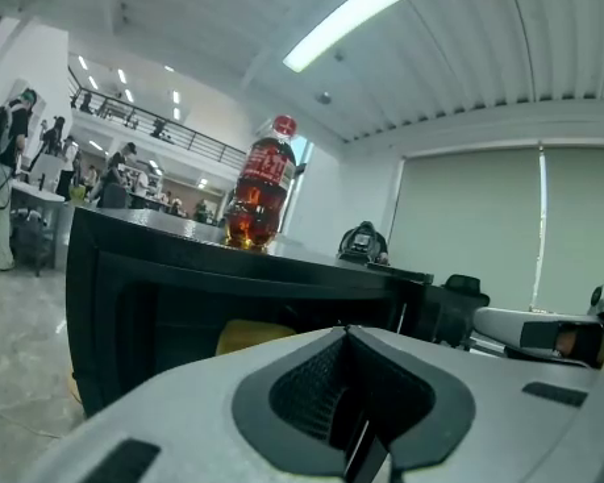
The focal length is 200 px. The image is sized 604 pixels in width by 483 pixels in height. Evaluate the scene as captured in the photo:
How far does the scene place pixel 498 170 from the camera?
1384mm

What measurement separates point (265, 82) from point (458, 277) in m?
3.09

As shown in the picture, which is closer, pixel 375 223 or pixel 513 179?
pixel 513 179

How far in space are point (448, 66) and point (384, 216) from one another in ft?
5.80

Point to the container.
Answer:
(255, 338)

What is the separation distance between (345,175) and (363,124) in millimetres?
825

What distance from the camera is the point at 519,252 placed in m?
1.19

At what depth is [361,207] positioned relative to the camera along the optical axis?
259.7 centimetres

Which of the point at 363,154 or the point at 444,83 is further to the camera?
the point at 363,154

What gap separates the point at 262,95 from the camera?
223.6 centimetres

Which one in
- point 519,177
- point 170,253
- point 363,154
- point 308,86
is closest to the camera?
point 170,253

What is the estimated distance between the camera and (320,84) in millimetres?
1929

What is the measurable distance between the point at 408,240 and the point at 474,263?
0.79m

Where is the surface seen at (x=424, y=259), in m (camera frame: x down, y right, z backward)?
(0.224, 1.344, -1.942)

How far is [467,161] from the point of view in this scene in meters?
1.65

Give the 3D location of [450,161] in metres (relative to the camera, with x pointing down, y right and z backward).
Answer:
(-0.943, 1.721, -1.817)

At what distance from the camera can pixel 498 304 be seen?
4.203 ft

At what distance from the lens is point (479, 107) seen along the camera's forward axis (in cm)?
132.4
